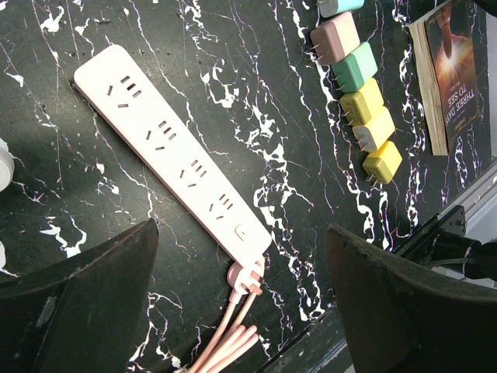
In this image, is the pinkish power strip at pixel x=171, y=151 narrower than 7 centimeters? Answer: Yes
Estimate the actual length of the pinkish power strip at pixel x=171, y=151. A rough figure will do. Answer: I make the pinkish power strip at pixel x=171, y=151 about 23 centimeters.
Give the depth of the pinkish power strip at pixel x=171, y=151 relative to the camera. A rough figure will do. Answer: I'd estimate 25 centimeters.
